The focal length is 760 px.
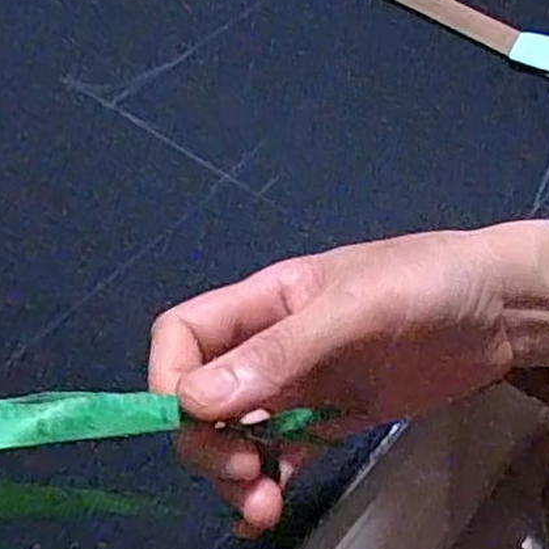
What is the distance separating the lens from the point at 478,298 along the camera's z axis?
0.27 m

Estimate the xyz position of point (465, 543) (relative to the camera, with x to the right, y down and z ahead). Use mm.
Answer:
(184, 257, 722)

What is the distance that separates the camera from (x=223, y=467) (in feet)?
0.84

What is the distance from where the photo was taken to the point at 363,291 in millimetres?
255

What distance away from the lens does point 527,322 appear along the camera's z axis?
285mm

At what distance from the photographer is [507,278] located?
10.75 inches

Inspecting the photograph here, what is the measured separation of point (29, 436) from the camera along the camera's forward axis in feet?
0.78

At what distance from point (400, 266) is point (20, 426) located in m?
0.13

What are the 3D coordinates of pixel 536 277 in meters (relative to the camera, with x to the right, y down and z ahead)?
(0.099, 0.001, 0.276)

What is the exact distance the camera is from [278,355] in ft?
0.82

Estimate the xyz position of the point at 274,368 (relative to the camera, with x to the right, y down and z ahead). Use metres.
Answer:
(0.001, 0.030, 0.249)

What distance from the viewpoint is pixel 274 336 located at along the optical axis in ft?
0.83

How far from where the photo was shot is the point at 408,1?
0.57 metres
